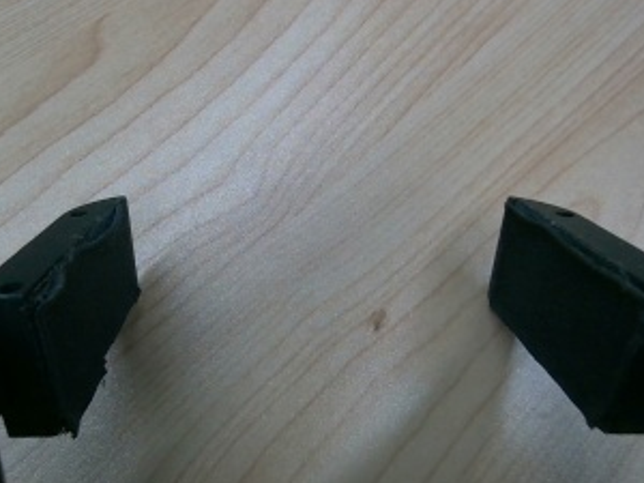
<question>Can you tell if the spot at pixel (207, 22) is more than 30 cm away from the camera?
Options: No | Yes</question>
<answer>No</answer>
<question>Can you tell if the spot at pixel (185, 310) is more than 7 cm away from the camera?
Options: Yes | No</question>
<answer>Yes</answer>
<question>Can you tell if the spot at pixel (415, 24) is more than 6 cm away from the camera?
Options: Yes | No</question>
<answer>Yes</answer>
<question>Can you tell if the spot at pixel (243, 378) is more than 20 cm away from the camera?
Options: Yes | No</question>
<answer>No</answer>
